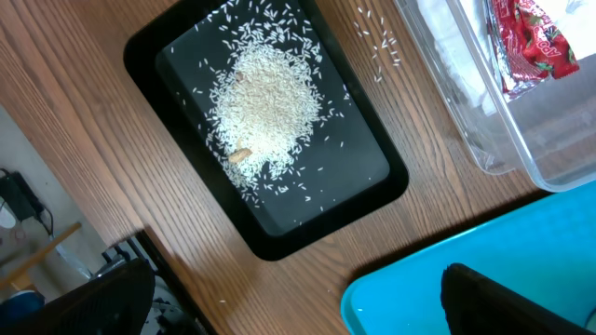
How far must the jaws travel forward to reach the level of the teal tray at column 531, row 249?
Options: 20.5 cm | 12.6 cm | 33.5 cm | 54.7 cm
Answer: 20.5 cm
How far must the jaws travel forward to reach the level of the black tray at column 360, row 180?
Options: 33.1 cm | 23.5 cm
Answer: 23.5 cm
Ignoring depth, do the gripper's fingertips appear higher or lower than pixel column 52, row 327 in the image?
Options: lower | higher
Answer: higher
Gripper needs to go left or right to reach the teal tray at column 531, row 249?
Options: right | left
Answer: right
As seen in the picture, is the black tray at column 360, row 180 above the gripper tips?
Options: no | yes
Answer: yes
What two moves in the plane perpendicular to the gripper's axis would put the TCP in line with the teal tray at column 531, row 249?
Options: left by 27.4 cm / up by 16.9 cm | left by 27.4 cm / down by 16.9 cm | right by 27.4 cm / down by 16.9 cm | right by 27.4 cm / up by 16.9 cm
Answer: right by 27.4 cm / down by 16.9 cm
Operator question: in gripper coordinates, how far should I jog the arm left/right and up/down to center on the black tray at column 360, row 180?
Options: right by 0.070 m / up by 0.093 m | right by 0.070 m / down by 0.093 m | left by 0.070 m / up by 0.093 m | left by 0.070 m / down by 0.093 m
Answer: right by 0.070 m / down by 0.093 m
